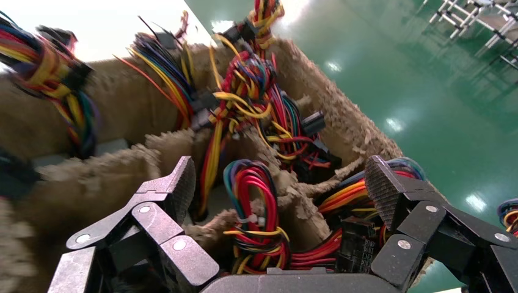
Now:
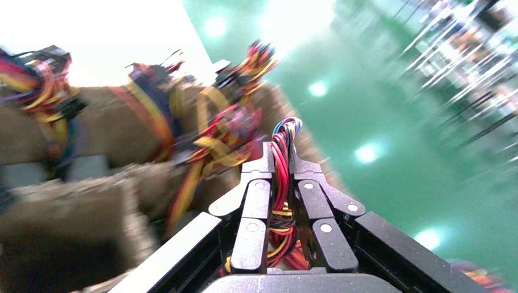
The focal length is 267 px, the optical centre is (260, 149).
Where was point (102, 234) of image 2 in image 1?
hidden
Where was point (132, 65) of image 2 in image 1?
[136, 35]
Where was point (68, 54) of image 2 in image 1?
[70, 32]
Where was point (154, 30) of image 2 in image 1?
[159, 22]
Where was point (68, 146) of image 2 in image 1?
[85, 128]
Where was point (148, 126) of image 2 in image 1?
[163, 101]
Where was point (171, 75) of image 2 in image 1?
[179, 40]
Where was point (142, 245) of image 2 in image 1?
hidden
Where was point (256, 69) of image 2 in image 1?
[264, 20]
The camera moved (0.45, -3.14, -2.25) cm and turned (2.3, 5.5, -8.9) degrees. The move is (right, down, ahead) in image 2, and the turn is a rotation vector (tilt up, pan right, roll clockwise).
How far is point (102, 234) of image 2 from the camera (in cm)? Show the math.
In image 1: hidden, so can't triangulate
Depth ≈ 26.1 cm
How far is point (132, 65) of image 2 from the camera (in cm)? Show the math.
In image 1: (136, 35)
Lens distortion: small
With the camera's turn undone = (136, 35) rotated by (-2.3, -5.5, 8.9) degrees = (125, 22)
Shift in y = 22 - 65 = -43 px
Pixels from centre = 22 - 149 = -127 px
Depth = (focal length * move down - pixels from centre * move ahead) / shift = (267 * (-3.14) - (-127) * (-2.25)) / (-43) = (-838.38 - 285.75) / (-43) = -1124.13 / (-43) = 26.1 cm
